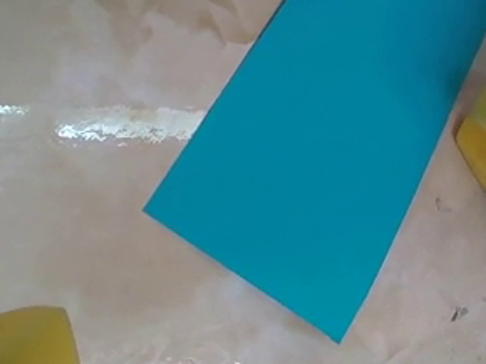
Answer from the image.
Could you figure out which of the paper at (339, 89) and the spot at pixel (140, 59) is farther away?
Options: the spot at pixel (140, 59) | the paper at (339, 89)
the paper at (339, 89)
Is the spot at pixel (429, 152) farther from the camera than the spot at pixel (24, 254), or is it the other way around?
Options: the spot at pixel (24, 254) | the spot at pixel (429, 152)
the spot at pixel (429, 152)
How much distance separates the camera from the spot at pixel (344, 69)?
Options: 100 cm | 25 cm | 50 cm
25 cm
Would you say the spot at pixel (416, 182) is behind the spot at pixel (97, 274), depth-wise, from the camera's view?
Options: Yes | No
Yes
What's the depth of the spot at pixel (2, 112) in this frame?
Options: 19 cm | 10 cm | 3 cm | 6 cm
19 cm
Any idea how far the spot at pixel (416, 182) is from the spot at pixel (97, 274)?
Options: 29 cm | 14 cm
14 cm
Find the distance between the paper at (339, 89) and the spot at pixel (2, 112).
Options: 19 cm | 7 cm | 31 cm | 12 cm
12 cm
